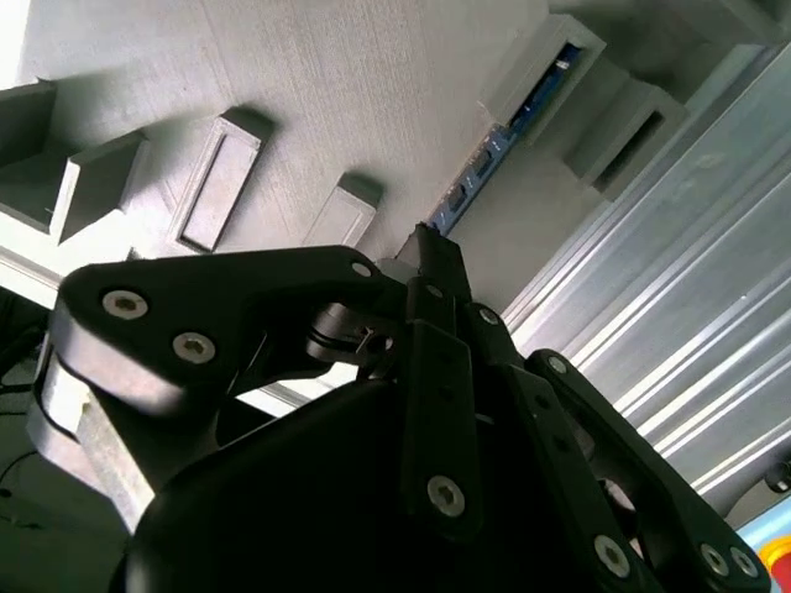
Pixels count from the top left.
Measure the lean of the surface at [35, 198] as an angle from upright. 8 degrees
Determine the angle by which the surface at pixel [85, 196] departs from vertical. 3 degrees
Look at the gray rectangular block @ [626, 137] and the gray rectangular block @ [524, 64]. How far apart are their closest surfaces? 1.9 cm
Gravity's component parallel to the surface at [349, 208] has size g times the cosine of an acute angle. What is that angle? 80 degrees
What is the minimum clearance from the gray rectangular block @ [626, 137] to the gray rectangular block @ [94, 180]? 15.2 cm
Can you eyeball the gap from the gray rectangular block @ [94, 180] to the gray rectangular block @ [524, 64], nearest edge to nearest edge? 12.2 cm
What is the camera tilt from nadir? 30 degrees
